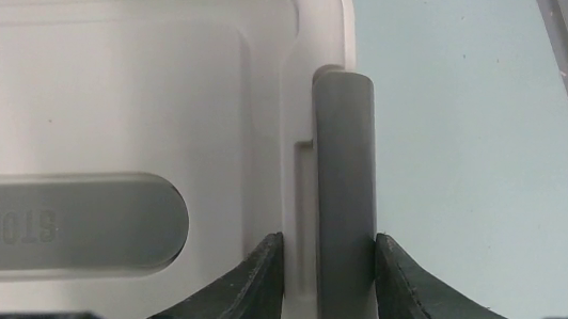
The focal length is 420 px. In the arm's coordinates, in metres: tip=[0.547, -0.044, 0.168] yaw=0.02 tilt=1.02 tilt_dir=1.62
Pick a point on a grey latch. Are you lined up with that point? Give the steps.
Grey latch: at (343, 94)
Spot straight below the gripper: (329, 245)
Offset right in the picture ≈ 0.006 m
Offset up in the picture ≈ 0.055 m
Picture right, in the arm's axes = (cos(yaw), sin(yaw)) = (cos(0.02), sin(0.02)) = (1.000, 0.020)
Picture up, in the arm's axes = (-sin(yaw), cos(yaw)) = (-0.020, 1.000)
Move = offset right × picture right + offset up × picture up = 0.006 × (1.000, 0.020) + 0.055 × (-0.020, 1.000) = (0.005, 0.055) m
Goal = tip + move = (0.547, -0.044) + (0.005, 0.055) = (0.552, 0.011) m
Length of the move = √(0.005² + 0.055²) = 0.055 m
Lined up (within 0.02 m)? 0.055 ≥ 0.02, so no
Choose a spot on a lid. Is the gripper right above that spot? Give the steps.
Lid: at (151, 69)
Spot straight below the gripper: (329, 245)
Offset right in the picture ≈ -0.069 m
Offset up in the picture ≈ 0.068 m
Picture right, in the arm's axes = (cos(yaw), sin(yaw)) = (cos(0.02), sin(0.02)) = (1.000, 0.020)
Picture up, in the arm's axes = (-sin(yaw), cos(yaw)) = (-0.020, 1.000)
Move = offset right × picture right + offset up × picture up = -0.069 × (1.000, 0.020) + 0.068 × (-0.020, 1.000) = (-0.070, 0.067) m
Goal = tip + move = (0.547, -0.044) + (-0.070, 0.067) = (0.477, 0.023) m
Length of the move = √((-0.070)² + 0.067²) = 0.097 m
Lined up (within 0.02 m)? 0.097 ≥ 0.02, so no
